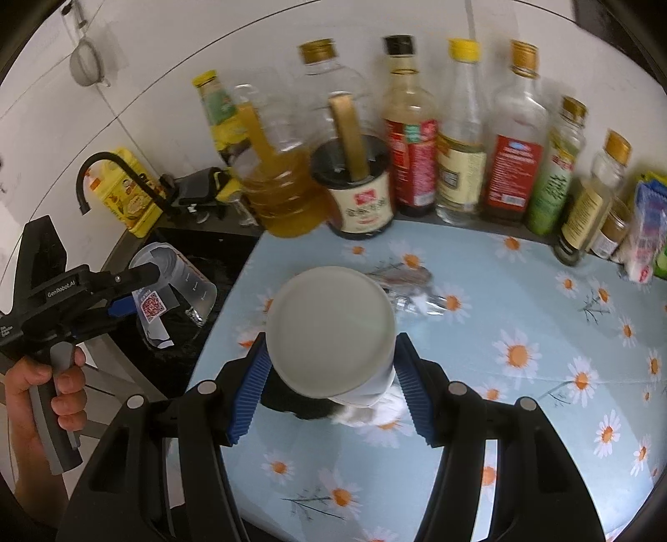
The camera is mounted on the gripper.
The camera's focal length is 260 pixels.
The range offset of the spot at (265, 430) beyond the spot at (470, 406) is 18.5 centimetres.
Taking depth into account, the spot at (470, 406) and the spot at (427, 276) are 20.2 centimetres apart.
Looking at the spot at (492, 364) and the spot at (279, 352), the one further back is the spot at (492, 364).
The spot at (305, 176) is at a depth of 32.0 centimetres.
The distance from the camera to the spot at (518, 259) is 27.4 centimetres.
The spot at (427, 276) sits 25.3 centimetres from the camera.
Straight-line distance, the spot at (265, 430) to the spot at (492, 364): 26.4 centimetres.
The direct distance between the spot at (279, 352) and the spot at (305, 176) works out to 27.6 centimetres.
